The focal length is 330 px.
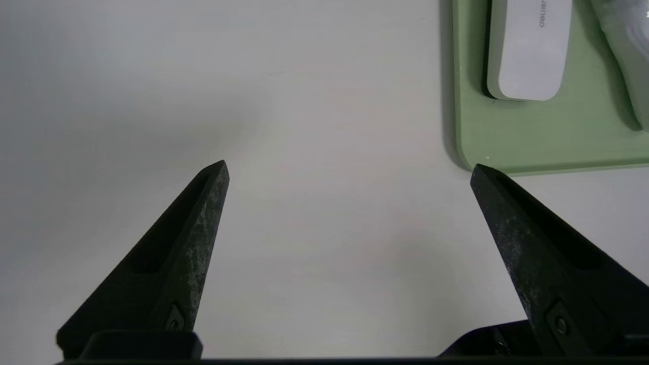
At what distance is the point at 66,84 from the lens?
222 millimetres

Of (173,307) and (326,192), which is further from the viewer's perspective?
(326,192)

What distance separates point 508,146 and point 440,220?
0.091m

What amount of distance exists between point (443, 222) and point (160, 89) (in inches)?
9.83

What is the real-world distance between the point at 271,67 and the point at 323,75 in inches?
1.62

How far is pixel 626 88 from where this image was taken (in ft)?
1.019

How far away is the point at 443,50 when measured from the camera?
274 mm

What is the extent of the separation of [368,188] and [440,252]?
0.088 meters

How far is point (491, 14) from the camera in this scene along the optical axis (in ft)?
0.852

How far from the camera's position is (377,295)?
0.913ft

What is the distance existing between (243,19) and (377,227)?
0.636 ft

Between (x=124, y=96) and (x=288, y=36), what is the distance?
0.413ft

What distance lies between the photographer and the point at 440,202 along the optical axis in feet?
0.930

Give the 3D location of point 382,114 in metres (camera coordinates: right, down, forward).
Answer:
(0.047, -0.058, 0.268)

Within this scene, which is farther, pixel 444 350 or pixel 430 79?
pixel 444 350

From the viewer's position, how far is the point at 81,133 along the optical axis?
8.90 inches

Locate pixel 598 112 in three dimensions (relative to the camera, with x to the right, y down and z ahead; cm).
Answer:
(26.0, -6.8, 30.7)

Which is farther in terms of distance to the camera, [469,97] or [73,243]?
[469,97]

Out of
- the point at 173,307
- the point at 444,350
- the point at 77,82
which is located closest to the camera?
the point at 173,307

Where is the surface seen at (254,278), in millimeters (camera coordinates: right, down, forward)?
(-55, 73, 257)

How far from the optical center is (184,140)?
9.44 inches

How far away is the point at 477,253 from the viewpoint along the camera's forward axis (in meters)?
0.294

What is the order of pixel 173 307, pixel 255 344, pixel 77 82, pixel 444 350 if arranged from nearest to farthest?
pixel 173 307 < pixel 77 82 < pixel 255 344 < pixel 444 350
